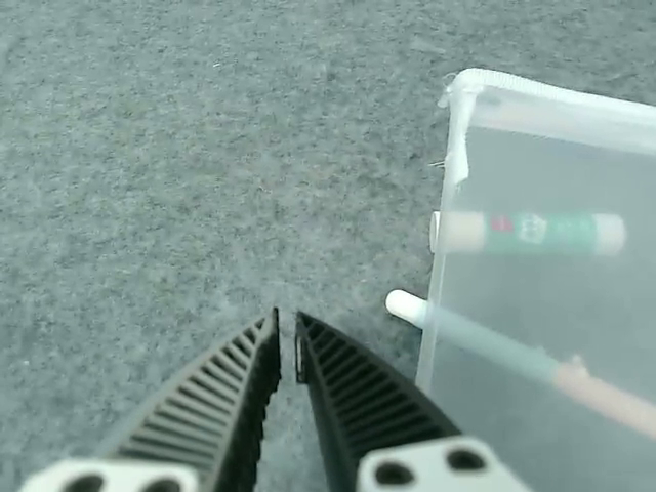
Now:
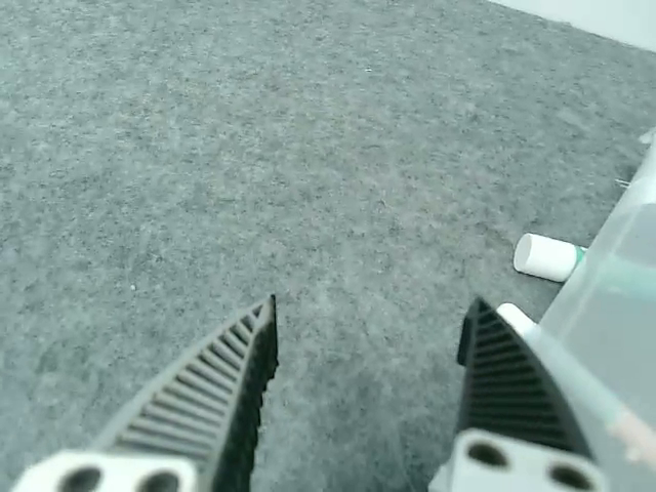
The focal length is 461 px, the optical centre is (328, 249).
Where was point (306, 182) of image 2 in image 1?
[181, 196]
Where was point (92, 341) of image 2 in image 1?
[0, 431]
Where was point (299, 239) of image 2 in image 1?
[187, 254]
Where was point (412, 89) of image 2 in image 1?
[265, 69]
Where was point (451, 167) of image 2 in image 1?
[320, 132]
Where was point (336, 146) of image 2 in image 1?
[202, 150]
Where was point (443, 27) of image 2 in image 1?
out of view
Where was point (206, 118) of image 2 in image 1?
[63, 167]
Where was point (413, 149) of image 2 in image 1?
[280, 127]
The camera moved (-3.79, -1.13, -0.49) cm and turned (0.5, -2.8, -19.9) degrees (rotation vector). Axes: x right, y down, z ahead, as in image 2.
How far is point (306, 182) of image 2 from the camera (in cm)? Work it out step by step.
Same point in image 1: (181, 196)
Lens distortion: small
Without the rotation = (181, 196) rotated by (-0.5, 2.8, 19.9) degrees = (231, 158)
Parallax in x = 231 - 306 = -75 px
Pixels from centre = 231 - 328 = -97 px
Depth = (focal length * move right - pixels from centre * move ahead) / parallax = (461 * (-3.79) - (-97) * (-0.49)) / (-75) = (-1747.19 - 47.53) / (-75) = -1794.72 / (-75) = 23.9 cm
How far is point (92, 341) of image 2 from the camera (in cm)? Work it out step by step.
Same point in image 1: (0, 431)
Lens distortion: small
Without the rotation = (0, 431) rotated by (-0.5, 2.8, 19.9) degrees = (-9, 314)
Parallax in x = -9 - 92 = -101 px
Pixels from centre = -9 - 328 = -337 px
Depth = (focal length * move right - pixels from centre * move ahead) / parallax = (461 * (-3.79) - (-337) * (-0.49)) / (-101) = (-1747.19 - 165.13) / (-101) = -1912.32 / (-101) = 18.9 cm
